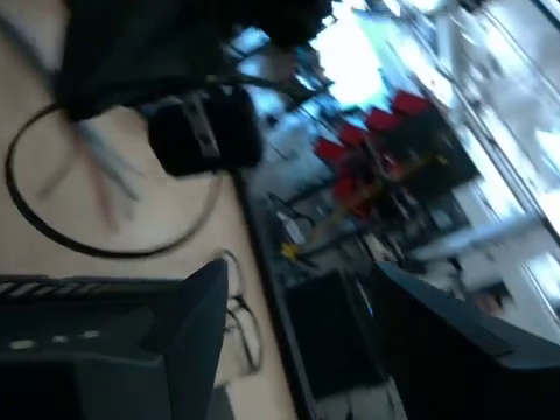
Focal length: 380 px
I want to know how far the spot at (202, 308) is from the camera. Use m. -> 0.077 m
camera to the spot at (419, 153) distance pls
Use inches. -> 113.9 in
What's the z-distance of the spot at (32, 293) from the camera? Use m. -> 0.242 m
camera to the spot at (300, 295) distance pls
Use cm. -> 217.5 cm
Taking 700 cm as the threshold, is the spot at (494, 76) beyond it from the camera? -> No
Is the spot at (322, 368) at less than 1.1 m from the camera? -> No
